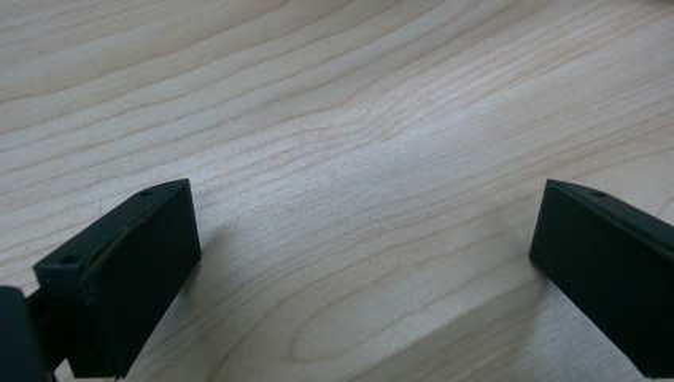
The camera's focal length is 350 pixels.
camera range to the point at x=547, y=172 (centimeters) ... 8.3
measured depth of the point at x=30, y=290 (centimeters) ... 6.8
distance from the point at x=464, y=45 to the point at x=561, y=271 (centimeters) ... 6.8
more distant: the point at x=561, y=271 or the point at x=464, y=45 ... point at x=464, y=45
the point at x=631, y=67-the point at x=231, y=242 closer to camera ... point at x=231, y=242
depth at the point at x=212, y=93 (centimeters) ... 9.1
